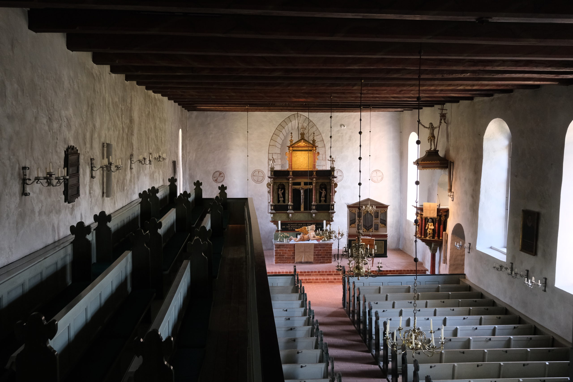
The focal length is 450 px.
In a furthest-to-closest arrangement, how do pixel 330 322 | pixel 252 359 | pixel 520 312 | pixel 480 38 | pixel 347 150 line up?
pixel 347 150 → pixel 330 322 → pixel 520 312 → pixel 480 38 → pixel 252 359

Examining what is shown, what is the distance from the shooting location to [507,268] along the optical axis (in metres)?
11.2

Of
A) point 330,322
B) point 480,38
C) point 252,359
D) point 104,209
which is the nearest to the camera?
point 252,359

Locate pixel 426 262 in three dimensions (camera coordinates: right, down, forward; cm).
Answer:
(531, 272, 1728)

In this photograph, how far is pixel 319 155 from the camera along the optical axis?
1988 cm

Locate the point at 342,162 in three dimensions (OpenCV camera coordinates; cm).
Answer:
(244, -126, 1980)

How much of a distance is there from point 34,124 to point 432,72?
21.4 feet

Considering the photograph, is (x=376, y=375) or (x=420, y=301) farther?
(x=420, y=301)

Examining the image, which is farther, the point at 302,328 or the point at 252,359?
the point at 302,328

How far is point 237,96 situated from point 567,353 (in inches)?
391

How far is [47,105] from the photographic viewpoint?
19.2 ft

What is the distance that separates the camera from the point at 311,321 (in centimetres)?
995

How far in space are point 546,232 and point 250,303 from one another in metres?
8.56

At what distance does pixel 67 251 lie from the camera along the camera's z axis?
18.9 feet

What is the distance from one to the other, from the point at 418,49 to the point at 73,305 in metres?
5.45

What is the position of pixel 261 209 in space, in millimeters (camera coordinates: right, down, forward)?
(-1095, 815, 19922)

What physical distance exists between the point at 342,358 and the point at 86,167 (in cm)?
679

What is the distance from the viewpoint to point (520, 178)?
10867mm

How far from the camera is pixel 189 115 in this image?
761 inches

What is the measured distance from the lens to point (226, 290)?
6043 mm

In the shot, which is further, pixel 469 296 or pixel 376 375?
pixel 469 296

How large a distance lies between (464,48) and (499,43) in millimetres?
857

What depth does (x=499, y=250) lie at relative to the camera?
1261 centimetres
